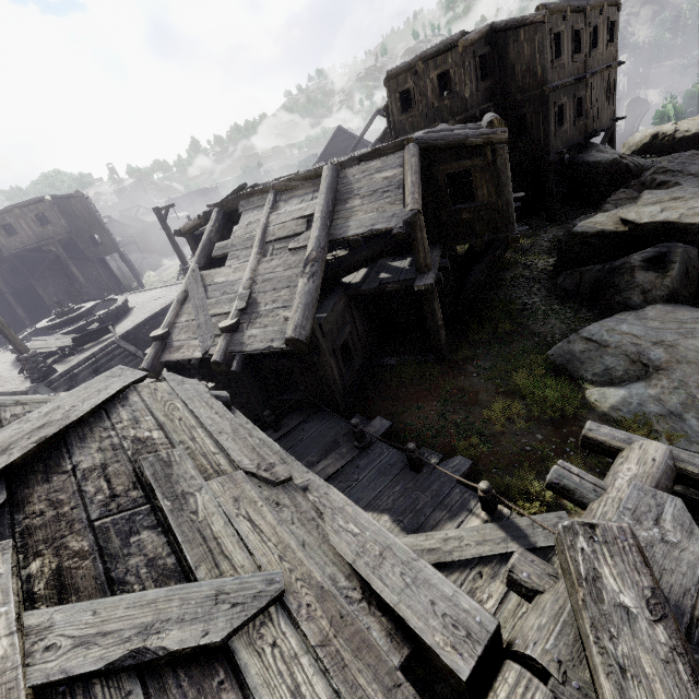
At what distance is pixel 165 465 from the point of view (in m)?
3.04

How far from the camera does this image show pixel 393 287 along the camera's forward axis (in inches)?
381

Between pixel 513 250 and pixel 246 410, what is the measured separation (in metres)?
13.7

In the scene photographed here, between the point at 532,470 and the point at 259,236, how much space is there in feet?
30.1

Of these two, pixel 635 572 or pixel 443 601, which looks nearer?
pixel 635 572

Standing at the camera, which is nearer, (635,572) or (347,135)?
(635,572)

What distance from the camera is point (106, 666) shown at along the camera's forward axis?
175 centimetres

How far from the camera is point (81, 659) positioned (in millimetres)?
1743

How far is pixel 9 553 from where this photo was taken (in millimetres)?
2094

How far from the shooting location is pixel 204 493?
2.90 m

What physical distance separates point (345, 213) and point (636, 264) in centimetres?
811

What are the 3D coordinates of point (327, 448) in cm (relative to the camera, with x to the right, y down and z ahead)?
(-54, 238, 841)

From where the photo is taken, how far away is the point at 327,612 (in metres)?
2.34

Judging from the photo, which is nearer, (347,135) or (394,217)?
(394,217)

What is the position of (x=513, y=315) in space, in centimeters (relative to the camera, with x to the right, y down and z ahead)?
(532, -111, 1132)

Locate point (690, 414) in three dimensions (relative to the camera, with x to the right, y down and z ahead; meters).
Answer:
(6.28, 1.20, 6.43)

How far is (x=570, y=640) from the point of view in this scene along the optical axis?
192cm

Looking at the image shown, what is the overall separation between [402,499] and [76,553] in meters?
5.25

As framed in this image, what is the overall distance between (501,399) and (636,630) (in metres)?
6.86

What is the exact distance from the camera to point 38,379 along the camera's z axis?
14.3 meters

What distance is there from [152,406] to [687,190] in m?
15.7

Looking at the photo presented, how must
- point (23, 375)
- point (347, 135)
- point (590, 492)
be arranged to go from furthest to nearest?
point (347, 135), point (23, 375), point (590, 492)

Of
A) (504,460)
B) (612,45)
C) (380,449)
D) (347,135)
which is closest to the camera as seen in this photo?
(504,460)
